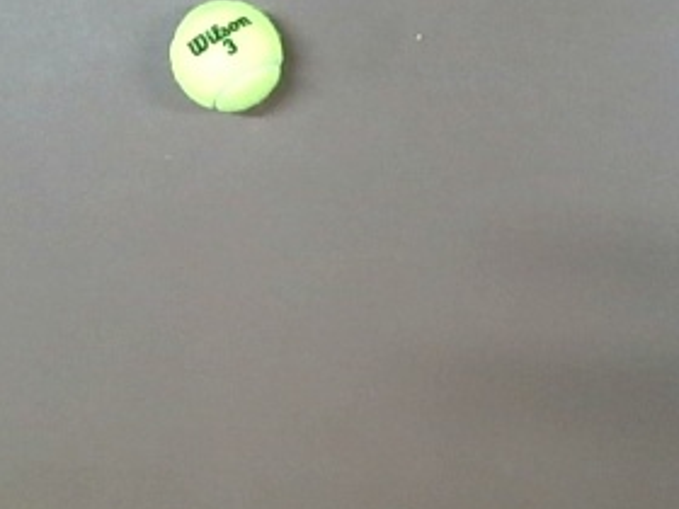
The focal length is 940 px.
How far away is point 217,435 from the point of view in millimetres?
653

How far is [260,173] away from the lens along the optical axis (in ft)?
2.050

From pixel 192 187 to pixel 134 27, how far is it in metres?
0.111

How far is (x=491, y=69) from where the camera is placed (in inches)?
24.11

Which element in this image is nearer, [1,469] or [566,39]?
[566,39]

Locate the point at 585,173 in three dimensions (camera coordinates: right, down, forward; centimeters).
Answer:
(16.3, -5.4, 62.2)

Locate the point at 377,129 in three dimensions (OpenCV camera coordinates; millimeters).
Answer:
(25, -82, 619)

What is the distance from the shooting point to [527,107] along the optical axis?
0.616m

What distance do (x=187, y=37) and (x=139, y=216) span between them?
13.4cm

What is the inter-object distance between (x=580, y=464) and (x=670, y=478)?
0.209ft

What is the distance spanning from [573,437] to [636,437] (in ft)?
0.143

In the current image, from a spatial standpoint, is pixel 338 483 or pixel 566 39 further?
pixel 338 483

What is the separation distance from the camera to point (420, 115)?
0.618m

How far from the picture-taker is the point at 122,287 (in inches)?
25.13

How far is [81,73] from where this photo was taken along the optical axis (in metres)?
0.617

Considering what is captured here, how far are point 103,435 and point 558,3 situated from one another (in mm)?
423

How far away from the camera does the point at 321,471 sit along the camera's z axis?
65.6cm

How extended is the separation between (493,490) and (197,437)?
0.209 meters

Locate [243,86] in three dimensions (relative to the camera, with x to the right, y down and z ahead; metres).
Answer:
(-0.057, -0.101, 0.564)

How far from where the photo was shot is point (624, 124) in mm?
617

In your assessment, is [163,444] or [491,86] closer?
[491,86]
